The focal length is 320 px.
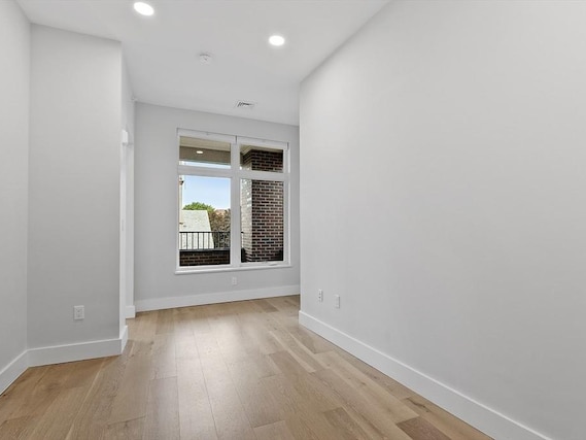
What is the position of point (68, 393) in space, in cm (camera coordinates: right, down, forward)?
(-155, 119, 228)

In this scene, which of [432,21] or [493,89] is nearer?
[493,89]

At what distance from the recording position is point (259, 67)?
3.44m

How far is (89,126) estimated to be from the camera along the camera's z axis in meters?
2.87

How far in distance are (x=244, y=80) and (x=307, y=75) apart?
0.75 meters

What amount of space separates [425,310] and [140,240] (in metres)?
3.79

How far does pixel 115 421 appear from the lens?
191 centimetres

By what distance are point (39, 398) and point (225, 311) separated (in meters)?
2.23

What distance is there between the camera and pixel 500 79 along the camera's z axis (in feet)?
5.35

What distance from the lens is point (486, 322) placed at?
5.54ft

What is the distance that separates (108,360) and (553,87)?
361cm

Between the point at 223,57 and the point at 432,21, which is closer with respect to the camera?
the point at 432,21

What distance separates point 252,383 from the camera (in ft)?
7.59

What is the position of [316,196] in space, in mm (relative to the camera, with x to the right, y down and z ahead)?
(260, -256, 3427)

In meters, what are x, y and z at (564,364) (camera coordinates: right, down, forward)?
(1.21, 0.64, 1.36)

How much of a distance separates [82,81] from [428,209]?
120 inches

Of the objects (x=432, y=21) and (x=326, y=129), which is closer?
(x=432, y=21)

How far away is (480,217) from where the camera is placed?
1.73 m

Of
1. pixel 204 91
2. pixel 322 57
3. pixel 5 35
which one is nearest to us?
pixel 5 35

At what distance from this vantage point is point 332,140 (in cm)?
315

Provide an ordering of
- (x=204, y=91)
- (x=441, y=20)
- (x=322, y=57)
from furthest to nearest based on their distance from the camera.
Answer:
1. (x=204, y=91)
2. (x=322, y=57)
3. (x=441, y=20)

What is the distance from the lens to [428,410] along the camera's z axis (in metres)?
1.92

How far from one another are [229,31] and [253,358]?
9.33ft
